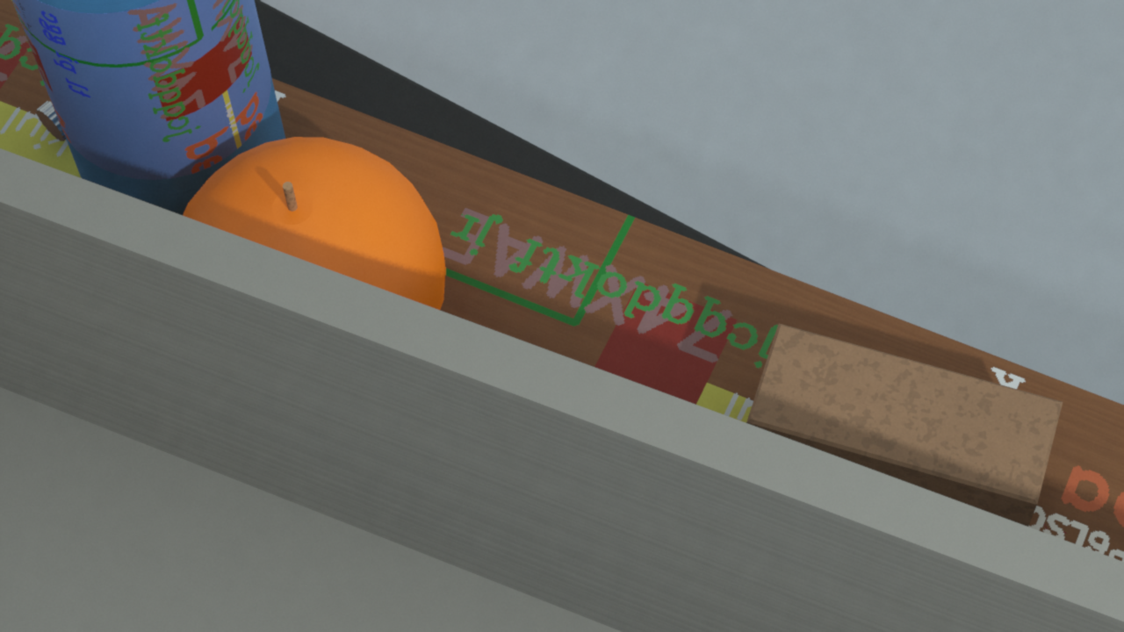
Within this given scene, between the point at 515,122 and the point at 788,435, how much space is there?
3.814ft

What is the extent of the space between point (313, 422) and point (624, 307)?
11.9 centimetres

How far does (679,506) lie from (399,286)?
114 millimetres

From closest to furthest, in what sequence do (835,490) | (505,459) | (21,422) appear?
(835,490) < (505,459) < (21,422)

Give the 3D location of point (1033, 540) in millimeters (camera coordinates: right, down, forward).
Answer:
(99, 47, 468)

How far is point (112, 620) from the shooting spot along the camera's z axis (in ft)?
1.929

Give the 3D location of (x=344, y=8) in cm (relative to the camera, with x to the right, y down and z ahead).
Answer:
(-17.2, -24.3, 177.0)

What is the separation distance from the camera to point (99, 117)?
1.924 ft

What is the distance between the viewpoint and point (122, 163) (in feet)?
1.985

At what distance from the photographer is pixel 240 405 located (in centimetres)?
55.9

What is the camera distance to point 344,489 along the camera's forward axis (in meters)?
0.579

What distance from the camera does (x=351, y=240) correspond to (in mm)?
571

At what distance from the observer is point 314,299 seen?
499mm

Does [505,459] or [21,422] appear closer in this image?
[505,459]

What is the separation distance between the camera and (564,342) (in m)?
0.629

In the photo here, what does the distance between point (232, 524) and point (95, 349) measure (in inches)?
2.55
